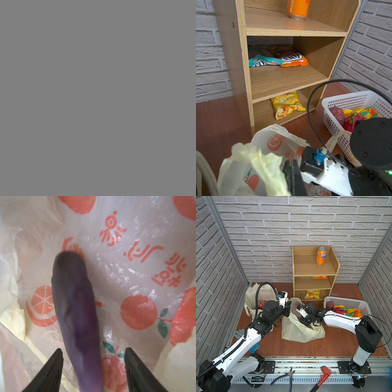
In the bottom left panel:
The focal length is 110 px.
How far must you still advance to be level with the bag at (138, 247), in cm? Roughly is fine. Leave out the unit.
5

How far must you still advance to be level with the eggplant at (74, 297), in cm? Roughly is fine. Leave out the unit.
5

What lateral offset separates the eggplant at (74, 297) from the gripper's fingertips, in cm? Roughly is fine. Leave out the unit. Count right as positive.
-2

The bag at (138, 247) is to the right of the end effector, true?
yes

